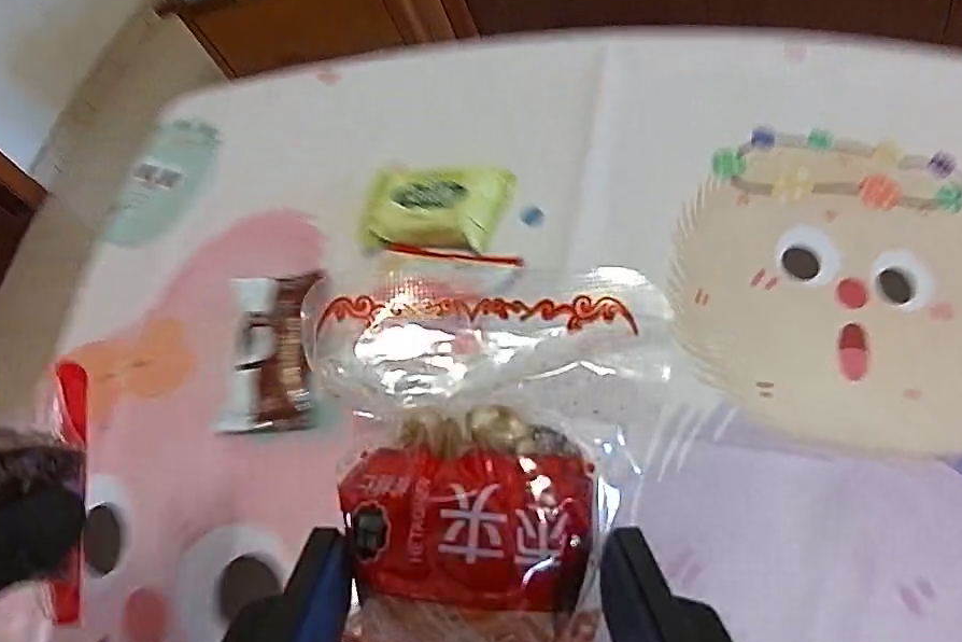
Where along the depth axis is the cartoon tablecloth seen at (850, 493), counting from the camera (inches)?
around 8.5 inches

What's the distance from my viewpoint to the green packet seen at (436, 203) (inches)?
around 12.1 inches

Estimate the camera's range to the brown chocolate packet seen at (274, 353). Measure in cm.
around 30.2 centimetres

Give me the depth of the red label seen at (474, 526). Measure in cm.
around 10.6 centimetres

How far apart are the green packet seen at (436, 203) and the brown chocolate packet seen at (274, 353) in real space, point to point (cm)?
around 10.5 centimetres

